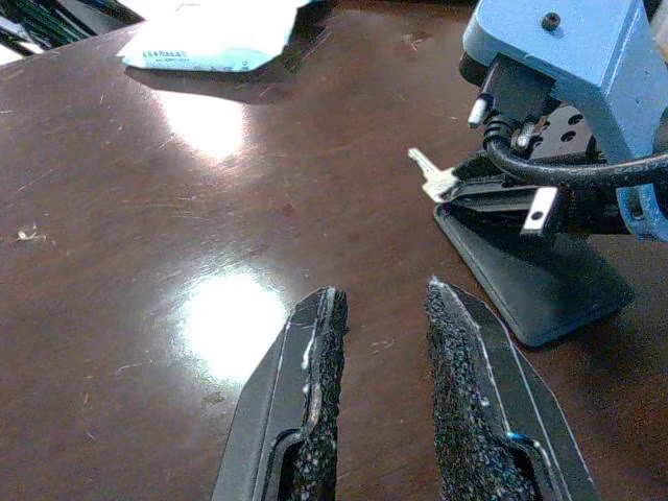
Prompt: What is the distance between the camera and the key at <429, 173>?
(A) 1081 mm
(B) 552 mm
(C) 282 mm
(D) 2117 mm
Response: C

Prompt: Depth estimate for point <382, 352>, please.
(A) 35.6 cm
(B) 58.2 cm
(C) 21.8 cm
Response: C

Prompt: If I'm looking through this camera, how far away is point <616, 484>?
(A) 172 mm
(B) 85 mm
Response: A

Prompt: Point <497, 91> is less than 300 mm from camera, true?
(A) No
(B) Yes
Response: B

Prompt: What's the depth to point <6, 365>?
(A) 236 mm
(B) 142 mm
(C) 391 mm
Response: A

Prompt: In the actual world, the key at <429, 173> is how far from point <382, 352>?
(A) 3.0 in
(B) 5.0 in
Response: B

